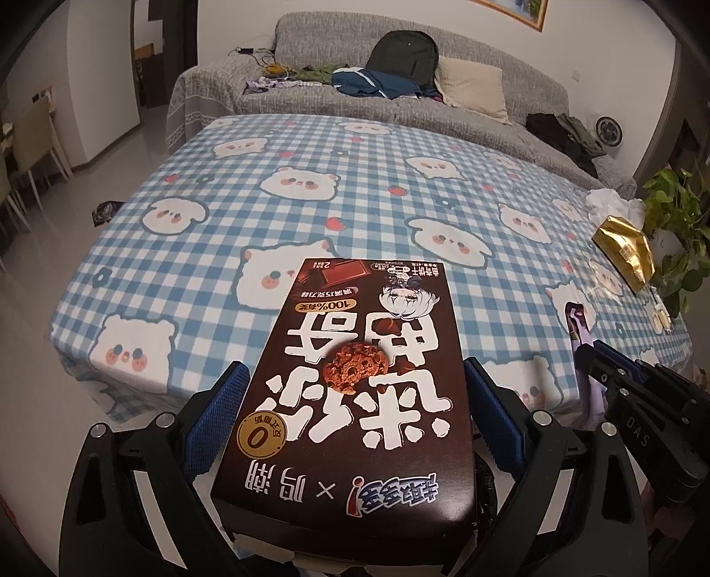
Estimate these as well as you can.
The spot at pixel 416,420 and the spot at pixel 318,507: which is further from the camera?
spot at pixel 416,420
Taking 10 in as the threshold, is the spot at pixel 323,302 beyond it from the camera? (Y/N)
N
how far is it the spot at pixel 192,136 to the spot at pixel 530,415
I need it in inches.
50.1
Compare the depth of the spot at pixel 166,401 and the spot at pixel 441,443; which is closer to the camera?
spot at pixel 441,443
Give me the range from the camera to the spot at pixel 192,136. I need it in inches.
33.7
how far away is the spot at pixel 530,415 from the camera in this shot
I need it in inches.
2.7
